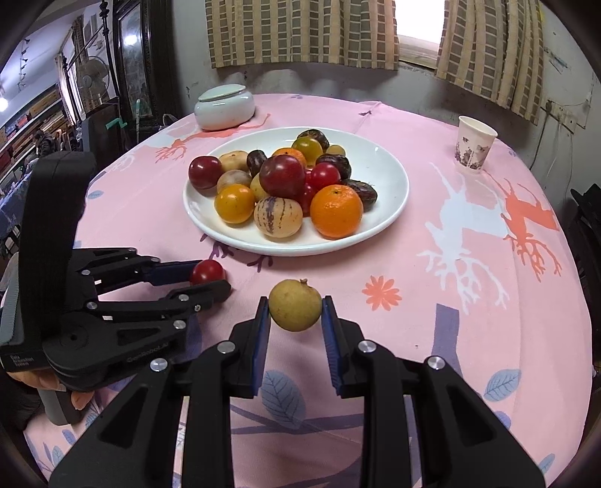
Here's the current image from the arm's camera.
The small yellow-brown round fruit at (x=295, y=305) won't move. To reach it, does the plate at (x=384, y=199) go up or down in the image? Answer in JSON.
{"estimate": "down"}

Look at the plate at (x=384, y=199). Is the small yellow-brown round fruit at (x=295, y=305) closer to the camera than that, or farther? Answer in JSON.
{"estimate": "closer"}

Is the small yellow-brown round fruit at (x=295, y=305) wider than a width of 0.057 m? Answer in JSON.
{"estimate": false}

